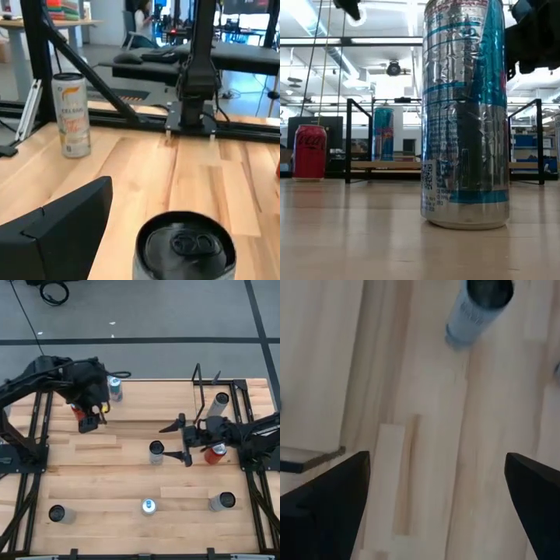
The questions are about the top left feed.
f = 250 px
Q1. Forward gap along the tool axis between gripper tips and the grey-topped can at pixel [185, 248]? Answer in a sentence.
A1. In the pointing direction, the distance still to close between the jaws and the grey-topped can at pixel [185, 248] is 1.1 centimetres.

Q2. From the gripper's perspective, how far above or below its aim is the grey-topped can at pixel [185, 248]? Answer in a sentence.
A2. From the hand camera's perspective, the grey-topped can at pixel [185, 248] is offset from the gripper centerline by 4.5 centimetres down.

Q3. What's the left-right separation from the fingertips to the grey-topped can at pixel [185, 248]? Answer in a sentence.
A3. The horizontal offset in the image from the tool tip to the grey-topped can at pixel [185, 248] is 0.6 centimetres to the left.

